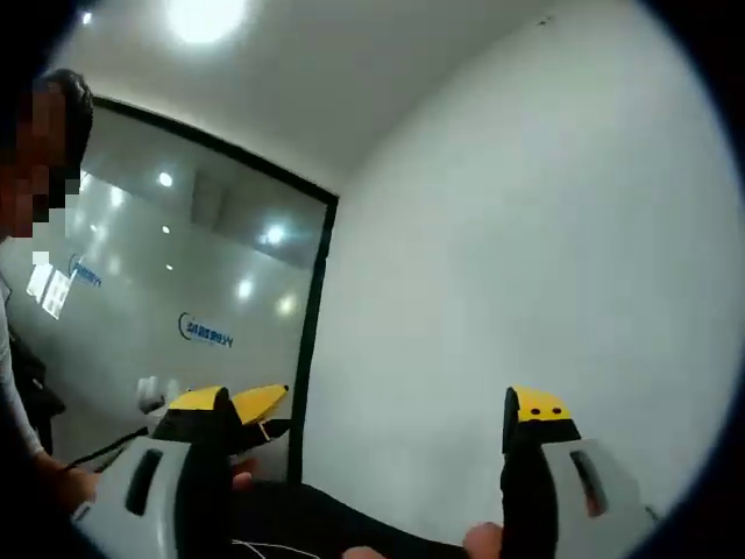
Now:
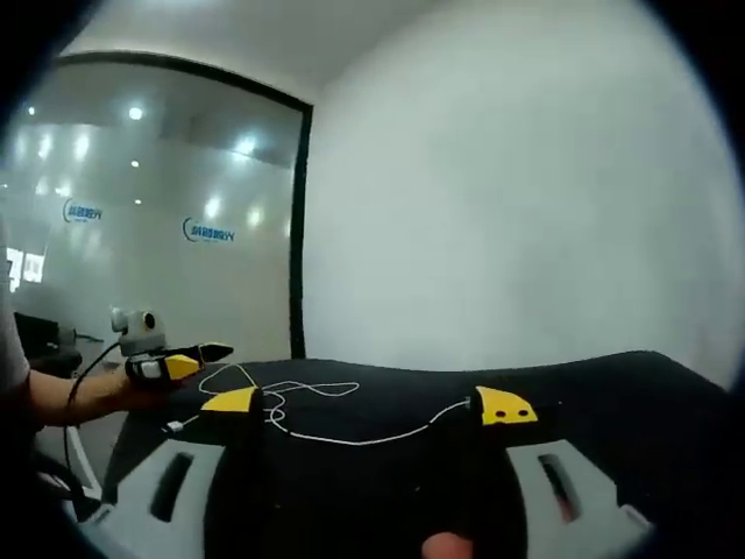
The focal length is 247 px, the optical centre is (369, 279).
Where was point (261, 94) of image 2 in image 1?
[283, 180]
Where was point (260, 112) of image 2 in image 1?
[279, 201]
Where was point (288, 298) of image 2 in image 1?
[290, 416]
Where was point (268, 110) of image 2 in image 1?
[289, 199]
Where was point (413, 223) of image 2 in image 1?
[432, 364]
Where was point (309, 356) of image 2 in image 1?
[302, 482]
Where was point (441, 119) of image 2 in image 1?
[473, 214]
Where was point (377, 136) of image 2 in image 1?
[397, 239]
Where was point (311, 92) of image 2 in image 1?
[336, 182]
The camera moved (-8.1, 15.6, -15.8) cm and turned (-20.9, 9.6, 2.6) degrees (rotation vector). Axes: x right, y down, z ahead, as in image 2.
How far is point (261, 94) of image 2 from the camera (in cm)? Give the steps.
Match in image 1: (283, 180)
Lens distortion: too large to triangulate
Depth by eye: about 109.7 cm
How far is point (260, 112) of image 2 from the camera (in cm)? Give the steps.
Match in image 1: (279, 201)
Lens distortion: too large to triangulate
Depth by eye: about 109.0 cm
